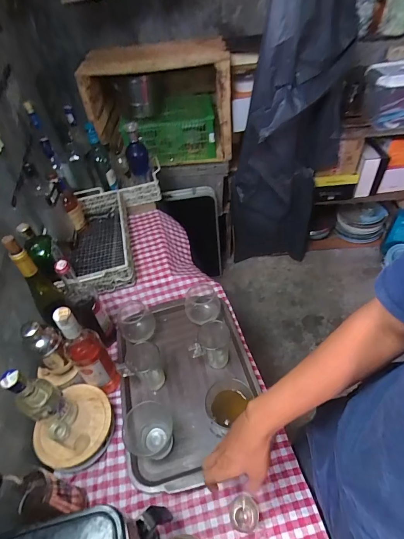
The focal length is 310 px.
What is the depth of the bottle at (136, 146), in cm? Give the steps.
Endpoints: (132, 121), (140, 177)
Real span ≈ 19.2 cm
Span in pixels = √((140 − 132)² + (177 − 121)²) = 57 px
Distance from the camera = focal length × real span / span in pixels = 310 × 19.2 / 57 = 104.4 cm
